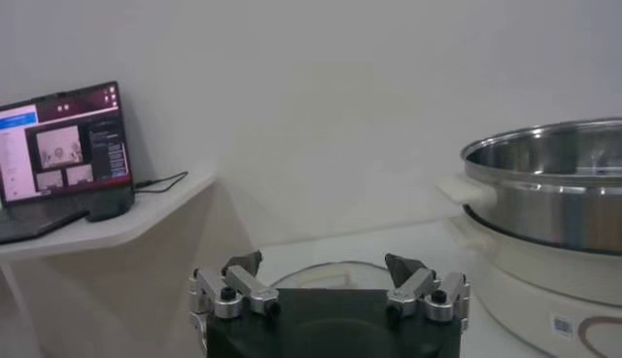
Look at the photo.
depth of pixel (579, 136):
0.46 metres
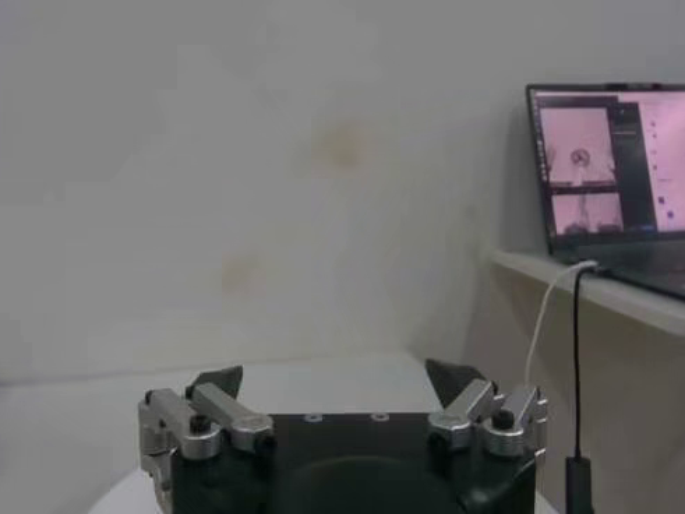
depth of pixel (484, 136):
0.73 metres
